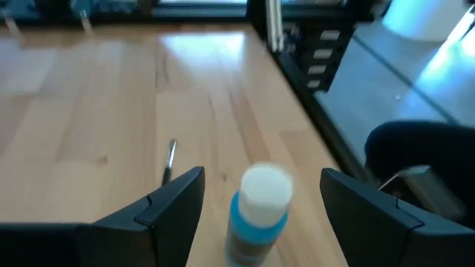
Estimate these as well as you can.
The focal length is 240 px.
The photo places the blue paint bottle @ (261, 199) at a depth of 11.5 centimetres.
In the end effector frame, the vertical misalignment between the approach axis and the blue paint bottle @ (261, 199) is 1.3 centimetres down.
